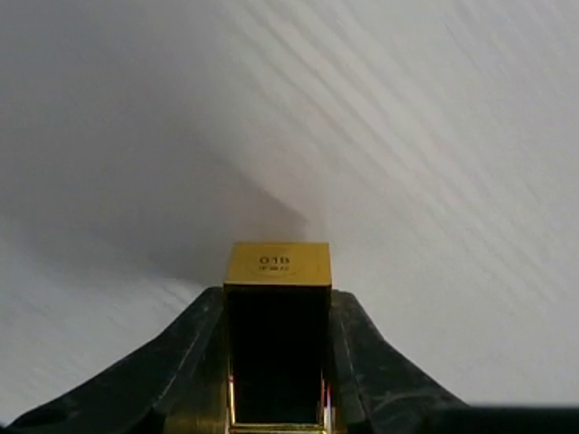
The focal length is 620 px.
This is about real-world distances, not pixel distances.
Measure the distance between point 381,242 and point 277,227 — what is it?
2.8cm

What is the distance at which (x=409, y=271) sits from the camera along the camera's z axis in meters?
0.166

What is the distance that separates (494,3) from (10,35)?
102mm

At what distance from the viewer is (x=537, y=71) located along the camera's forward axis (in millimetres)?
148

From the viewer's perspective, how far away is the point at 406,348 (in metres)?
0.178

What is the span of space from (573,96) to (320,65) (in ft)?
0.218

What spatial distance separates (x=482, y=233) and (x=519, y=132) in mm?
29

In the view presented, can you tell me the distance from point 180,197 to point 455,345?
0.095 metres

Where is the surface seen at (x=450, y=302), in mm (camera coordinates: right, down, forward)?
(46, 24, 174)

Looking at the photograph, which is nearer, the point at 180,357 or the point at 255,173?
the point at 180,357

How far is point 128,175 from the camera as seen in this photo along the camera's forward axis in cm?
13.7

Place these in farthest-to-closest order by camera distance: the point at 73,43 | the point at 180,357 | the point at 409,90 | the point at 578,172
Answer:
the point at 578,172, the point at 409,90, the point at 73,43, the point at 180,357

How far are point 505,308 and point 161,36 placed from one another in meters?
0.123

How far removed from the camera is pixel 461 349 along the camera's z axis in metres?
0.184

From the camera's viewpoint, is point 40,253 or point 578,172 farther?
point 578,172

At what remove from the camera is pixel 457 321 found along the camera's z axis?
0.178 meters

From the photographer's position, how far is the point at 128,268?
14.7 cm

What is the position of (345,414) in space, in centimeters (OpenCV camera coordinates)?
(0.7, 2.5, 7.8)

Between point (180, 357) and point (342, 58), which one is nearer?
point (180, 357)

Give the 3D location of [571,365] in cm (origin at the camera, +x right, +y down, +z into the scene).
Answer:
(9.3, 4.9, 19.8)

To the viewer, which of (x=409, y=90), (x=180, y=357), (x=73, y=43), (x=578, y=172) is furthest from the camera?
(x=578, y=172)

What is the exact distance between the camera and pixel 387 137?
14.7 cm

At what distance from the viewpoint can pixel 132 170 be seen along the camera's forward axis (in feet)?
0.448
